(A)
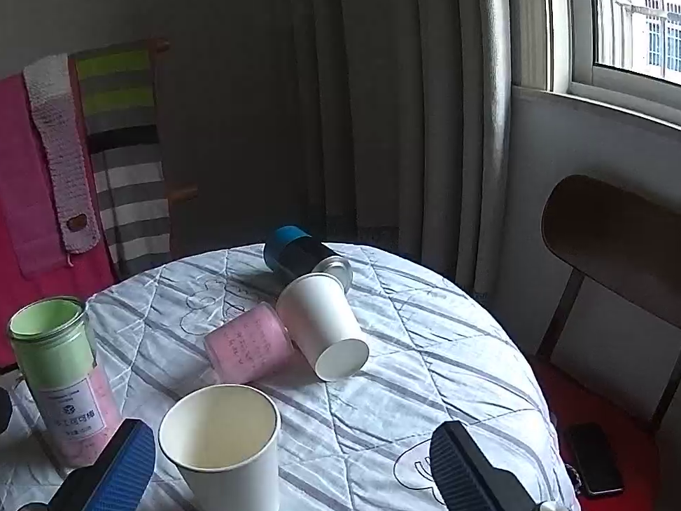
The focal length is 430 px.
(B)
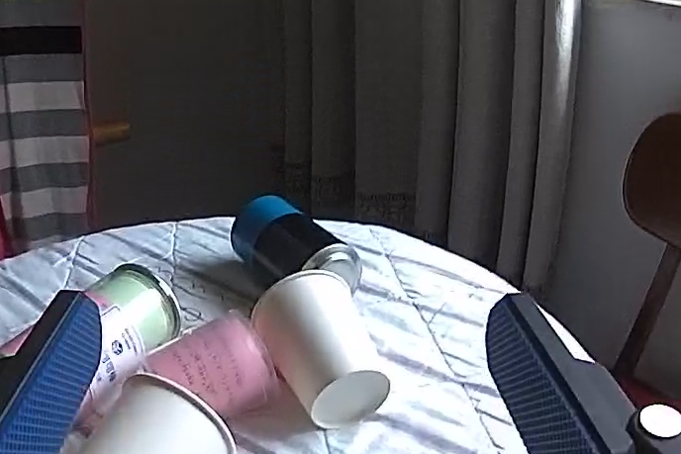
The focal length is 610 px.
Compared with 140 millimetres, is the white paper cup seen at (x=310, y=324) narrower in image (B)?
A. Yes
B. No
A.
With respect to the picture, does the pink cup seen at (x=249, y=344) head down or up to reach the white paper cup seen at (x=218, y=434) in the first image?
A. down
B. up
A.
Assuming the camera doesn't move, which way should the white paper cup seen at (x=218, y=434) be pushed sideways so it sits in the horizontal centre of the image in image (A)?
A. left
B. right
B.
